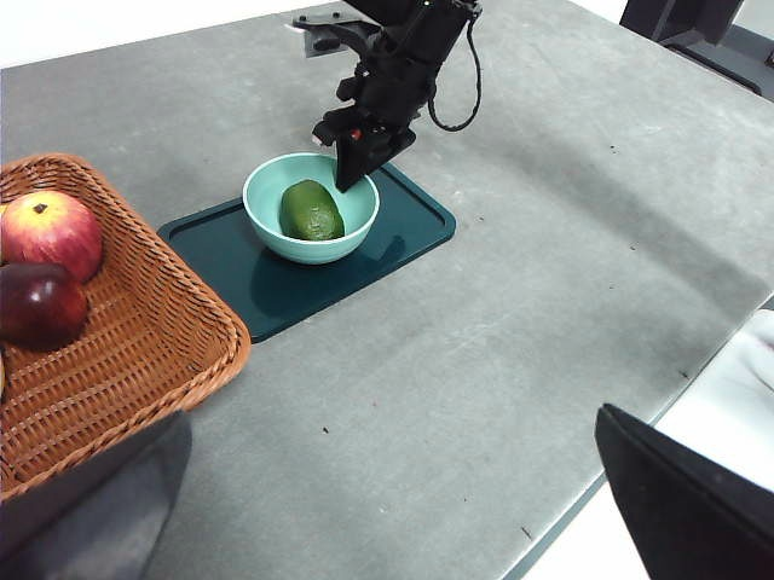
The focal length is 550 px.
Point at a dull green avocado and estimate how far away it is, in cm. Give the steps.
Location: (311, 210)
Edges: (281, 210), (338, 210)
Size in the image = 338 - 281 = 57 px
True size ≈ 5.3 cm
Distance = focal length · true size / size in the image = 550 · 5.3 / 57 = 51.1 cm
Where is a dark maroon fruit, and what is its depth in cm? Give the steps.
Location: (40, 305)
Edges: (44, 264), (44, 352)
Size in the image = 352 - 264 = 88 px
True size ≈ 6.6 cm
Distance = focal length · true size / size in the image = 550 · 6.6 / 88 = 41.2 cm
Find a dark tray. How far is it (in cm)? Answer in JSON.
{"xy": [302, 284], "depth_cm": 50.4}
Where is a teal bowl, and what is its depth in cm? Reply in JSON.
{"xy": [269, 232], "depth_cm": 47.3}
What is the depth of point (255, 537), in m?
0.36
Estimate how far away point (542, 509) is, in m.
0.39
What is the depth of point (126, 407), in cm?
39.7
